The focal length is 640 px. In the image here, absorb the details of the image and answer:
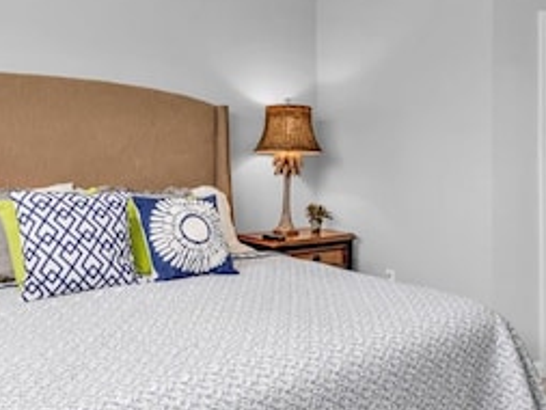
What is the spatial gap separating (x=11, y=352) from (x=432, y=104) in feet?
9.43

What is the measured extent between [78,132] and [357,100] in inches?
74.8

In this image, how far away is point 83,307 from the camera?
2.17 metres

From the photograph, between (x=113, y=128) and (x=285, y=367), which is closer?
(x=285, y=367)

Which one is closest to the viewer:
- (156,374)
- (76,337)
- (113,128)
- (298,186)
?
(156,374)

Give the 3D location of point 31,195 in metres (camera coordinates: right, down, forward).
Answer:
(-0.96, -0.04, 2.54)

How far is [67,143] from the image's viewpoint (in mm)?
3221

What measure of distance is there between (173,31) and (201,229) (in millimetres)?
1499

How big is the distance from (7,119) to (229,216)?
48.4 inches

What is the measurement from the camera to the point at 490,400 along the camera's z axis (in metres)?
2.14

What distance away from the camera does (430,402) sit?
6.34 ft

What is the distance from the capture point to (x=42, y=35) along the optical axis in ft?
10.4

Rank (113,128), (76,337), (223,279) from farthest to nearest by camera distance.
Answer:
(113,128), (223,279), (76,337)

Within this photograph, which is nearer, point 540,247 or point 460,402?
point 460,402

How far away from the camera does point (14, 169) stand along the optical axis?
9.95 ft

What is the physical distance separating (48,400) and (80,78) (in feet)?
7.44

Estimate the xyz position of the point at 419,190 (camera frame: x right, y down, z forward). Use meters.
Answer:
(0.91, -0.10, 3.95)

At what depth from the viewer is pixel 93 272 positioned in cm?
245

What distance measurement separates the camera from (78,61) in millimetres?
3321

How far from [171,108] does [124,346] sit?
6.95 feet

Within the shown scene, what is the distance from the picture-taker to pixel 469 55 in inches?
142

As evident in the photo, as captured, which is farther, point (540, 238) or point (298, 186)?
point (298, 186)

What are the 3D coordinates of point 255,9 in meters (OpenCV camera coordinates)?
(-0.11, -1.30, 4.13)
